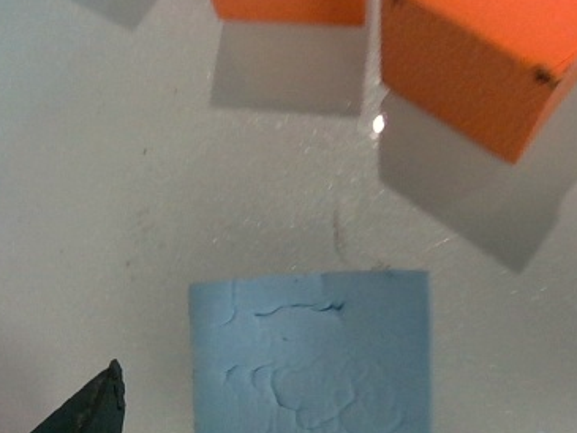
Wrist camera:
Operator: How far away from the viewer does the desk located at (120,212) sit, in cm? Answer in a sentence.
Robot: From the viewpoint of this photo, the desk located at (120,212) is 24.4 cm away.
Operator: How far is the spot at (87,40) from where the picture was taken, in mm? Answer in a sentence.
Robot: The spot at (87,40) has a depth from the camera of 274 mm.
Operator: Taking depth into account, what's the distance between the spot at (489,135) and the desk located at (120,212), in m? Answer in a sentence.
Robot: Going straight from the spot at (489,135) to the desk located at (120,212) covers 0.140 m.
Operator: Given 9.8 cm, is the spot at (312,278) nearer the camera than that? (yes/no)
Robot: No
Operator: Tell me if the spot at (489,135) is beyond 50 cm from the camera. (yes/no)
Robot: No
